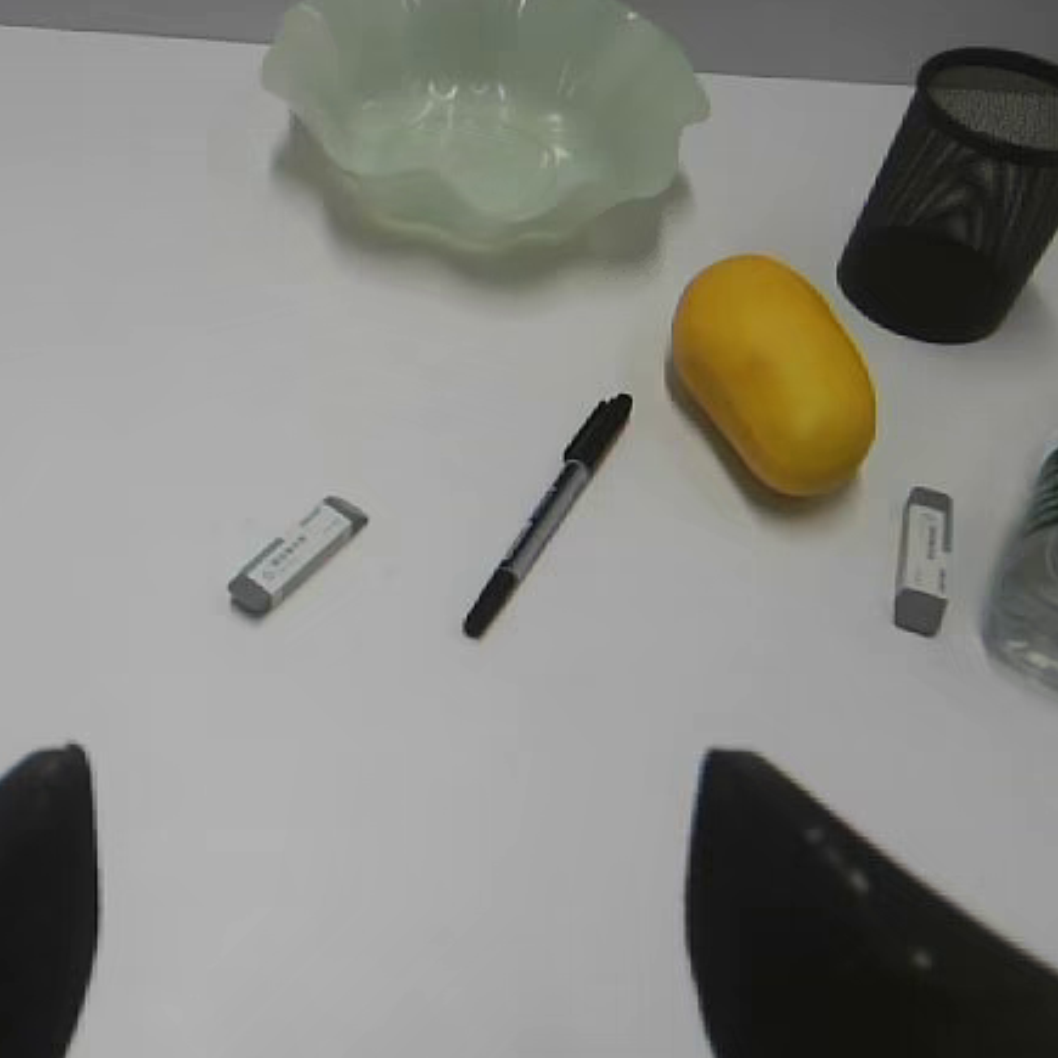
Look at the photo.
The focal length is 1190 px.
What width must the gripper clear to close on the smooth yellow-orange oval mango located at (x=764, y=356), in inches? Around 2.3 in across.
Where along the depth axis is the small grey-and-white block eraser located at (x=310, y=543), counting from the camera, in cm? That's 43.2 cm.
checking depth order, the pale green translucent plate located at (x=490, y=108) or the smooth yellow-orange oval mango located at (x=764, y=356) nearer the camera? the smooth yellow-orange oval mango
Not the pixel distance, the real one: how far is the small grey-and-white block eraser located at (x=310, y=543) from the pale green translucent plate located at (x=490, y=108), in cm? 32.3 cm or so.
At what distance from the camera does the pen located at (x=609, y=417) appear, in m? Roughly 0.485 m from the viewpoint.
